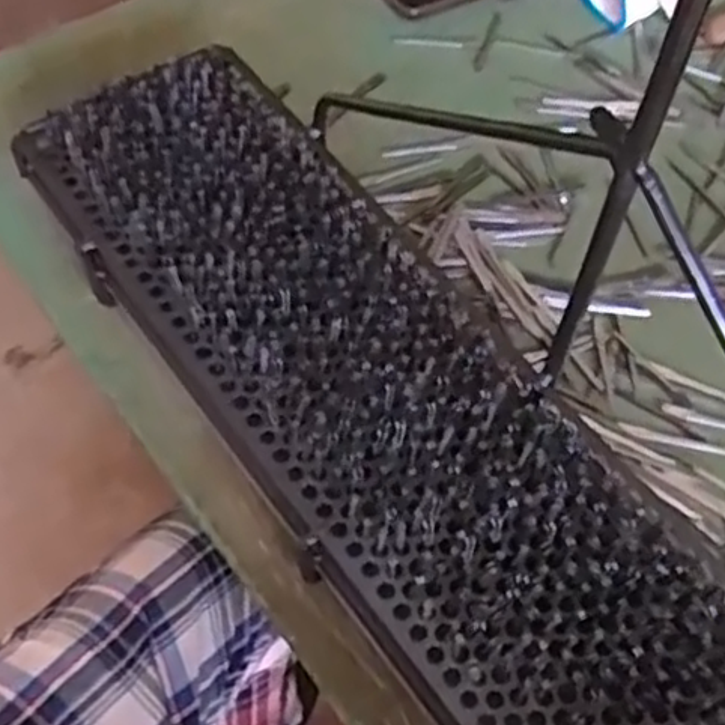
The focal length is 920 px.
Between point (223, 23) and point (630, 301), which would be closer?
point (630, 301)

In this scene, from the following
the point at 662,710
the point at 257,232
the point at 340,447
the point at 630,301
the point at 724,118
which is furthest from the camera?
the point at 724,118

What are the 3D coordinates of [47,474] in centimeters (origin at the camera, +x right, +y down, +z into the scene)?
(-39.1, 14.0, 116.8)

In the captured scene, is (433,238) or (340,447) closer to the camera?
(340,447)

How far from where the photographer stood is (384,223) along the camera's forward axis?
511mm

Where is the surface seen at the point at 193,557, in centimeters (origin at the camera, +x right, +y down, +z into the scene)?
(-10.6, 12.3, 58.8)

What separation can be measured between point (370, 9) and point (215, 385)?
0.39m

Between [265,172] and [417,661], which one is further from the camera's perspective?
[265,172]

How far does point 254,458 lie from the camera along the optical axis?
0.45 meters

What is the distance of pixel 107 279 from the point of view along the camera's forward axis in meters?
0.53

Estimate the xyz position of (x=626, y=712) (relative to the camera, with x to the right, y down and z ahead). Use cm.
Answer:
(11.0, 14.6, 37.9)

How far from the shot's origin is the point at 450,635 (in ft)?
1.31

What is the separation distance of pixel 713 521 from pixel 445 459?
0.18m

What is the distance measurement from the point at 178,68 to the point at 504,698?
399mm

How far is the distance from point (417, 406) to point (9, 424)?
905 mm

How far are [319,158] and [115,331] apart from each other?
15.9cm

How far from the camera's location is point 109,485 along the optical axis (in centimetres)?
115.5

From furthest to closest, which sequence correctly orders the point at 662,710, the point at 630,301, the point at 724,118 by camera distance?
the point at 724,118 → the point at 630,301 → the point at 662,710

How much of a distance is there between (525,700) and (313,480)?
0.14 m

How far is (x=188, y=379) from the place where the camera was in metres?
0.48

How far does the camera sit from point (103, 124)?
0.54 m

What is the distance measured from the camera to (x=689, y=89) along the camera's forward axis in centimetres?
67.7

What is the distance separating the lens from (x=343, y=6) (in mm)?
728
